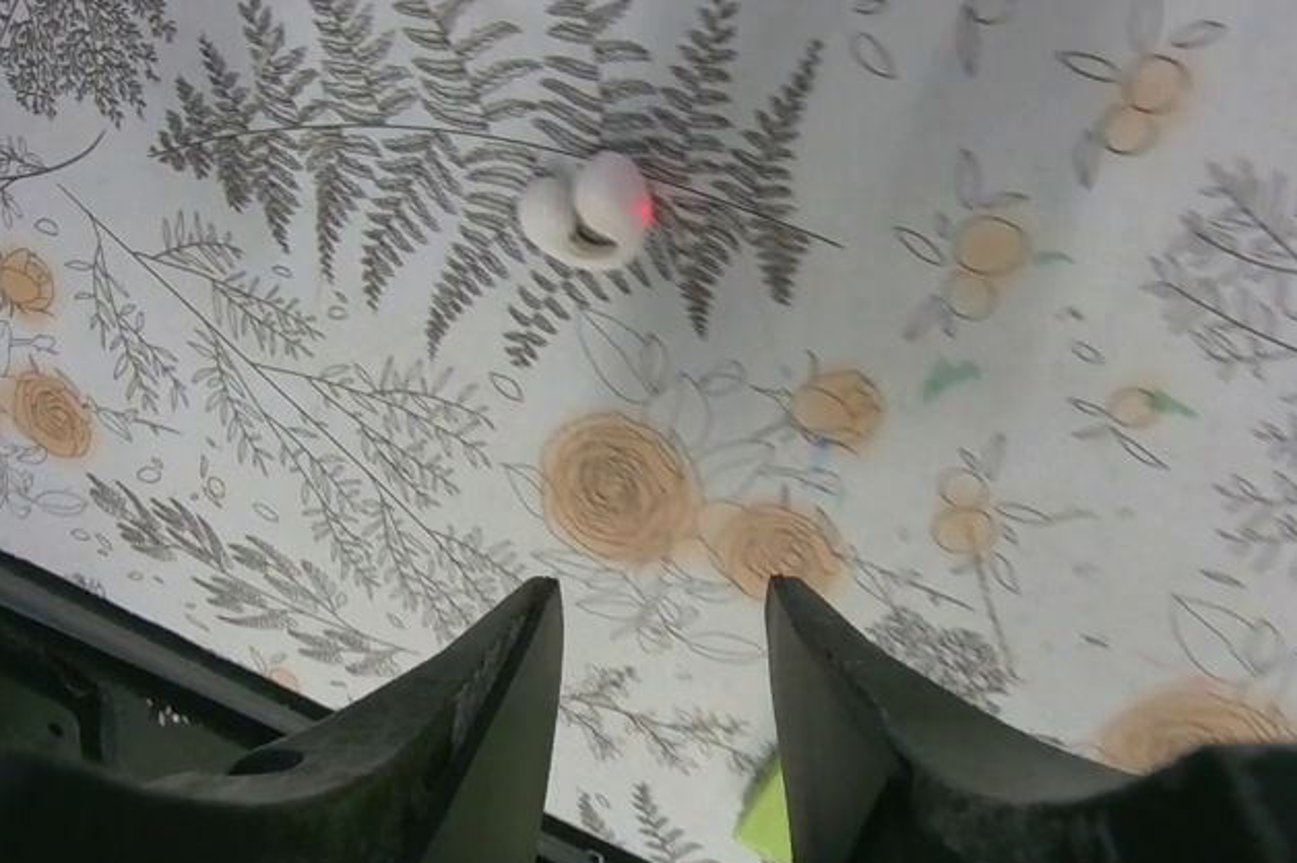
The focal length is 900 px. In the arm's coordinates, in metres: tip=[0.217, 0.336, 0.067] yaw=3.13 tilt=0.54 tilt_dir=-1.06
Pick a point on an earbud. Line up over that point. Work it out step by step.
Earbud: at (583, 221)
Spot straight below the gripper: (743, 464)
Error right in the image ≈ -0.035 m
Error up in the image ≈ 0.054 m
Image right, in the arm's axes = (cos(yaw), sin(yaw)) = (cos(3.13), sin(3.13)) = (-1.000, 0.012)
Image up, in the arm's axes = (-sin(yaw), cos(yaw)) = (-0.012, -1.000)
Move = error right × image right + error up × image up = -0.035 × (-1.000, 0.012) + 0.054 × (-0.012, -1.000) = (0.034, -0.054) m
Target = tip + move = (0.217, 0.336) + (0.034, -0.054) = (0.251, 0.282) m
Length of the move = √(0.034² + (-0.054)²) = 0.064 m
Lined up already (within 0.02 m)? 0.064 ≥ 0.02, so no
